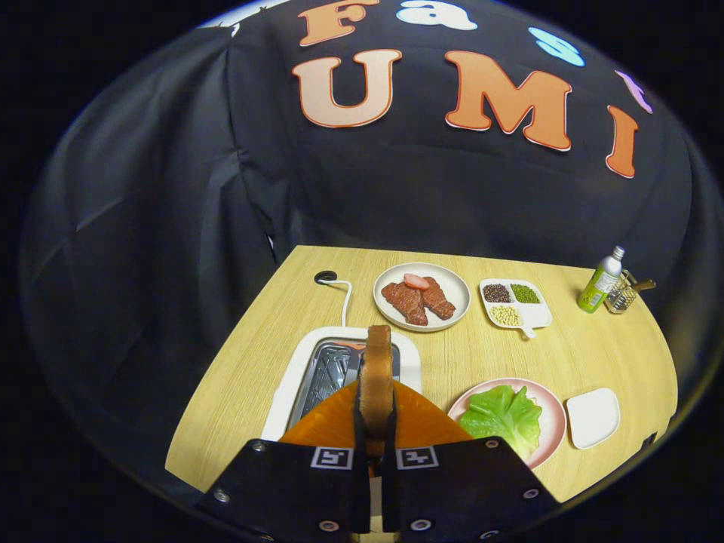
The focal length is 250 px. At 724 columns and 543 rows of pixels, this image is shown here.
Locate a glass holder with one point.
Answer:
[623, 297]

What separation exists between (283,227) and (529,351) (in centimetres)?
90.5

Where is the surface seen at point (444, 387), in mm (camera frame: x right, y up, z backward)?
(128, -208, -333)

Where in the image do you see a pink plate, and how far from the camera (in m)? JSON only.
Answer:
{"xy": [554, 422], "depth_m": 0.216}

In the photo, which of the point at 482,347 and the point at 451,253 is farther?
the point at 451,253

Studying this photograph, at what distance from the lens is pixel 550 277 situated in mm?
570

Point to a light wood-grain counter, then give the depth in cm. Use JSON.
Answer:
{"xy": [249, 376], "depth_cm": 35.8}

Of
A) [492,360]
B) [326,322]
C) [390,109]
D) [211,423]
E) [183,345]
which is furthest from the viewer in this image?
[183,345]

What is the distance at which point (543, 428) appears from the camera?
8.62 inches

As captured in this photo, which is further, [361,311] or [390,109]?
[390,109]

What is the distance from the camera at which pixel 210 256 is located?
0.709m

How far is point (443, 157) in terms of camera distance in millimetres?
597

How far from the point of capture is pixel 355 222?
0.827 meters

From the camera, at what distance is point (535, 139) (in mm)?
451

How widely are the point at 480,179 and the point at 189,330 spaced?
3.524 ft

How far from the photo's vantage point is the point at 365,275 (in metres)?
0.597

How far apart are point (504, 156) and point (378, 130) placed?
1.187 feet

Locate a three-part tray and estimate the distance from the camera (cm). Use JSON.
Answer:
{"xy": [539, 316], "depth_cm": 42.8}

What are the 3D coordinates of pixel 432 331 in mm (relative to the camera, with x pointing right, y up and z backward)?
(132, -129, -439)

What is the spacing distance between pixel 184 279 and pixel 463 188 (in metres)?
0.907

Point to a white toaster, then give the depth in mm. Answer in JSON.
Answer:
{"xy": [295, 370], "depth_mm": 205}

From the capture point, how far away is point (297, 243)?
3.196ft
